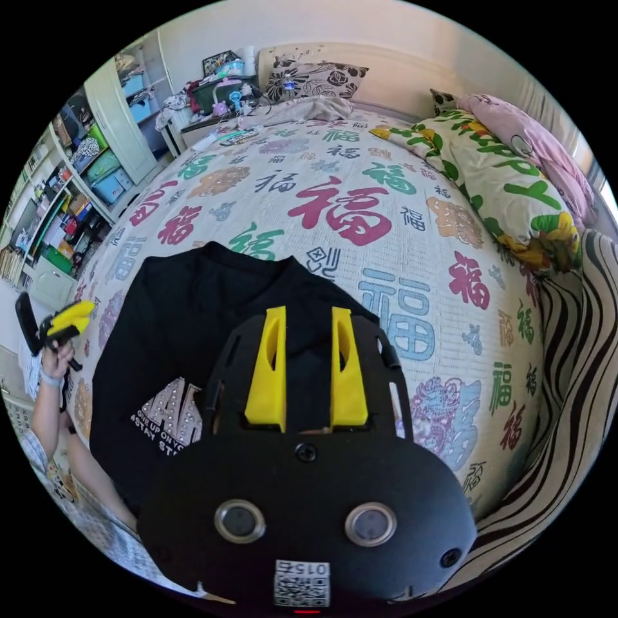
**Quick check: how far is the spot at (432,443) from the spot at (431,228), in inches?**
roughly 15.1 inches

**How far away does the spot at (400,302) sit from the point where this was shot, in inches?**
roughly 9.5 inches

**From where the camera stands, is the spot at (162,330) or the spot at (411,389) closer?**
the spot at (411,389)

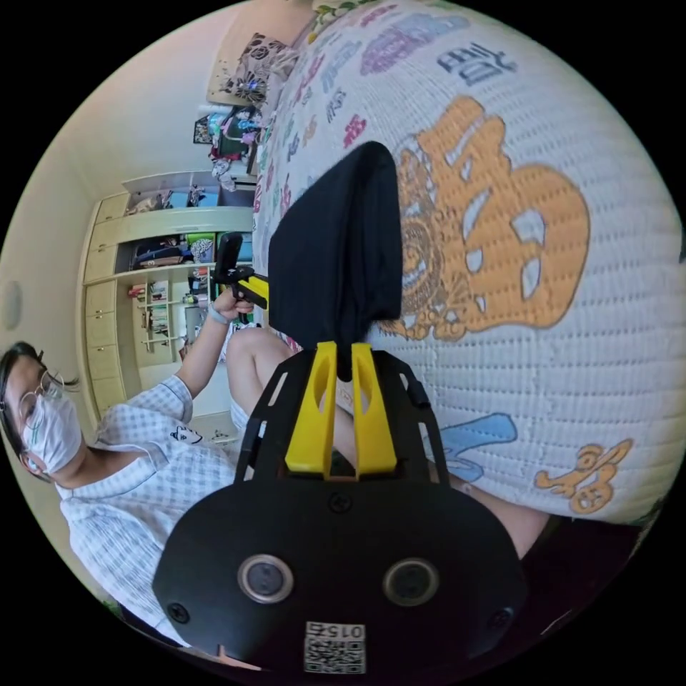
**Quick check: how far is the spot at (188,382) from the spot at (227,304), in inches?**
roughly 8.7 inches

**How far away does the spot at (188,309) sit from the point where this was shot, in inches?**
roughly 81.7 inches

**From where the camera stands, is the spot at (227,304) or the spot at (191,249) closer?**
the spot at (227,304)

